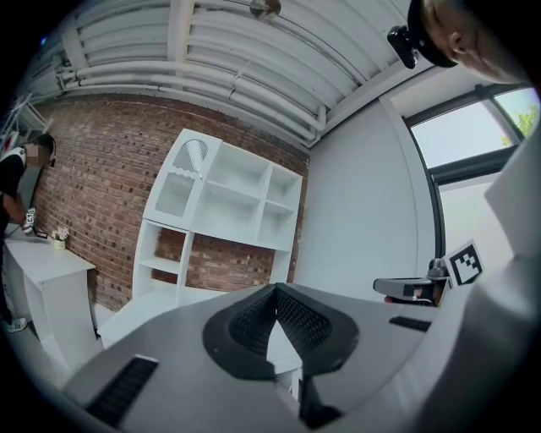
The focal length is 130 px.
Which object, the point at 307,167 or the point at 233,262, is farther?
the point at 307,167

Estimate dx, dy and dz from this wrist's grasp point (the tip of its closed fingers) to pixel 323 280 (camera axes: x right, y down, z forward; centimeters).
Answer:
(40.1, 43.9, 82.2)

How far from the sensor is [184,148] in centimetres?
67.0

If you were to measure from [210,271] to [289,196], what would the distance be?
36.49 inches

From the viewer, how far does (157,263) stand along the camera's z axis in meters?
0.594

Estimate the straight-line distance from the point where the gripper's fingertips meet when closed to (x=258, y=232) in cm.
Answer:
73.3

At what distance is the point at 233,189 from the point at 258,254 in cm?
63.0

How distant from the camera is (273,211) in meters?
1.096

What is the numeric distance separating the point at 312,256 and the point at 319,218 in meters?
0.364

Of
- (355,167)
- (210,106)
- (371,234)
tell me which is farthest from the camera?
(210,106)

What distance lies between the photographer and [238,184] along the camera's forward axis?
1.021 meters

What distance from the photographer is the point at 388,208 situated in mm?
629

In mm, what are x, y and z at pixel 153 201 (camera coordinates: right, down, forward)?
(-674, -99, 569)

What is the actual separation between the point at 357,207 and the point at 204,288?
4.414ft

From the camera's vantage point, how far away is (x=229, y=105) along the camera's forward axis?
98.6 cm

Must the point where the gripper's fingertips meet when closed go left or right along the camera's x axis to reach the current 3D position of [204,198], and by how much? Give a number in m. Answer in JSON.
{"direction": "left", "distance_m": 0.484}

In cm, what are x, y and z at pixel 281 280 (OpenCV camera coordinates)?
(7.2, 46.6, 91.6)

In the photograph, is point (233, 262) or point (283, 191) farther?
point (283, 191)

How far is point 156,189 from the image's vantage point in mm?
581

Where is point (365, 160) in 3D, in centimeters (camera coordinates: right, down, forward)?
(74.2, -47.0, 83.6)

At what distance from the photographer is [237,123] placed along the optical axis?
3.851ft

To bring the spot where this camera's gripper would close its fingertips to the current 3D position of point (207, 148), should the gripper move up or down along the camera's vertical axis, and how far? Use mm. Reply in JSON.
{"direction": "up", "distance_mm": 519}

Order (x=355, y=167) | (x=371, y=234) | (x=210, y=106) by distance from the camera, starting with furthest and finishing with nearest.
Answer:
(x=210, y=106) → (x=355, y=167) → (x=371, y=234)

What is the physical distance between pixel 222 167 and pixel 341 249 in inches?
44.66

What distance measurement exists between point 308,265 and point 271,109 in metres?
1.547

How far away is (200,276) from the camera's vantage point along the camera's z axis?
0.896 m
